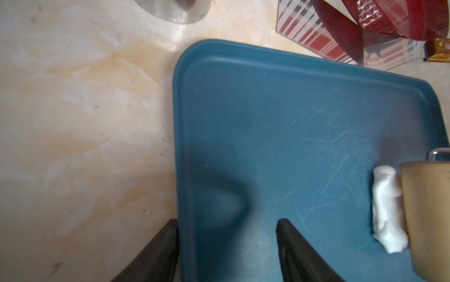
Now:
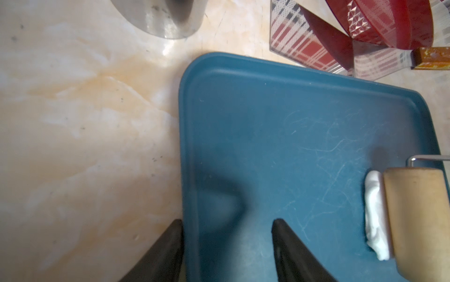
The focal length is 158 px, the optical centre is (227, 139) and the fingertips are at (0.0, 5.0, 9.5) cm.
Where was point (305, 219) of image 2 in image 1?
[305, 210]
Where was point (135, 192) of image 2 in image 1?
[145, 169]
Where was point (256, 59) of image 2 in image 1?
[254, 46]
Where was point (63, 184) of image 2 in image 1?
[79, 158]
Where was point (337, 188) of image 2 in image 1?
[339, 180]
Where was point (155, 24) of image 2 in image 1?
[164, 9]
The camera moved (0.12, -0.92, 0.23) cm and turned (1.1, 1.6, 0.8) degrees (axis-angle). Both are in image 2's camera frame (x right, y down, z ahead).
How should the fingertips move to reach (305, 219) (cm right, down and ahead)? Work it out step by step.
Same point in image 1: (305, 210)
Lens distortion: small
Corrected for the turn = (305, 210) rotated by (-1.1, -1.6, -0.8) degrees = (301, 212)
Shift in y = 212 - 219 = -7 px, too small to triangulate
Depth ≈ 13.3 cm
Right of the camera ≈ 6.6 cm
Down from the camera ≈ 6.3 cm
Offset = (right, down, depth) - fingertips = (6.6, 6.3, 13.3) - (0.0, 5.0, 9.5) = (6.6, 1.3, 3.8) cm
Between the fingers? no
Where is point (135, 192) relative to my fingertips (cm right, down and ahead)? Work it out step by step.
Same point in image 1: (145, 169)
Lens distortion: small, but non-square pixels can throw off triangulation
Depth ≈ 9.3 cm
Right of the camera ≈ -5.4 cm
Down from the camera ≈ 2.9 cm
Offset = (right, down, depth) - fingertips = (-5.4, 2.9, 9.3) - (0.0, 5.0, 9.5) = (-5.4, -2.1, -0.2) cm
Between the fingers? no
